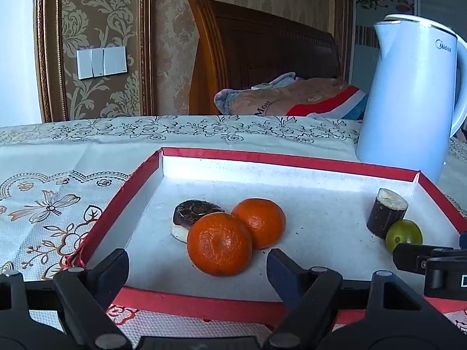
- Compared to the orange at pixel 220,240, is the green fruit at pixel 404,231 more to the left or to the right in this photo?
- Right
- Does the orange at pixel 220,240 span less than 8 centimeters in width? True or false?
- True
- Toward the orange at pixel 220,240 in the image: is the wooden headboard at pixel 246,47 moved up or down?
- Down
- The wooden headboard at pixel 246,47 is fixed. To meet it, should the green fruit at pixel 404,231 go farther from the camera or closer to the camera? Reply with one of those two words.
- Farther
